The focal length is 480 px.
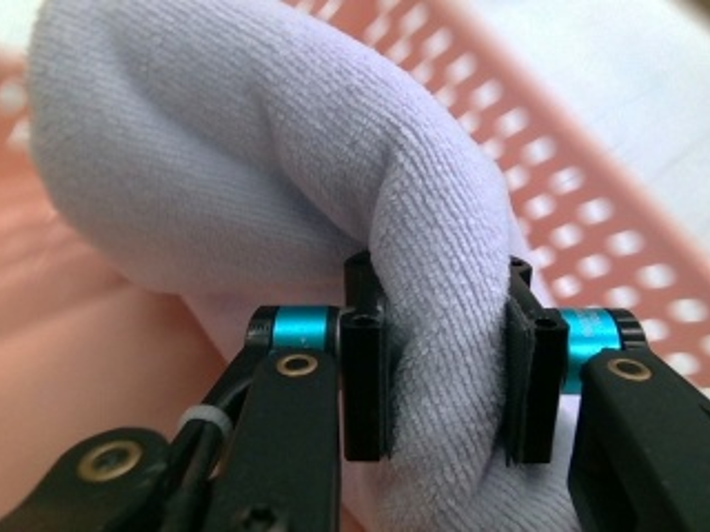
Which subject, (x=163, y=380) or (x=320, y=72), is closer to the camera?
(x=320, y=72)

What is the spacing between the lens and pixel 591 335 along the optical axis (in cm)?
8.0

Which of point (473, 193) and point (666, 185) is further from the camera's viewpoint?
point (666, 185)

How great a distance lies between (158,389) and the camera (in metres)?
0.159

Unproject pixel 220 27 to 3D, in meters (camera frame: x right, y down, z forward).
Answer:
(-0.024, -0.043, 0.088)

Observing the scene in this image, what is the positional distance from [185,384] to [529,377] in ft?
0.401

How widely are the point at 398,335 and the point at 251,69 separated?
5.4 cm

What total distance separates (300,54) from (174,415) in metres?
0.120

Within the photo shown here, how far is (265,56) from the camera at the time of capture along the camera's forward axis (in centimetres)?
8.7

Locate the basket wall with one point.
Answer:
[624, 222]

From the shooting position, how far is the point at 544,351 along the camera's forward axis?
0.241ft

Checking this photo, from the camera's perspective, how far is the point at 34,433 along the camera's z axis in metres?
0.143

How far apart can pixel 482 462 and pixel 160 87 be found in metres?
0.090

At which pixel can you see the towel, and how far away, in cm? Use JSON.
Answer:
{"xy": [449, 333], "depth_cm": 8.0}

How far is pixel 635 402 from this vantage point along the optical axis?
0.062m

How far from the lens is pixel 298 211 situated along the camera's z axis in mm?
102

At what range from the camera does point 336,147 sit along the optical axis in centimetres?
8.7

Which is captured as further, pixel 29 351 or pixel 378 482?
pixel 29 351

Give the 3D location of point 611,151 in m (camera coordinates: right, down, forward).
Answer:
(0.175, -0.078, 0.316)
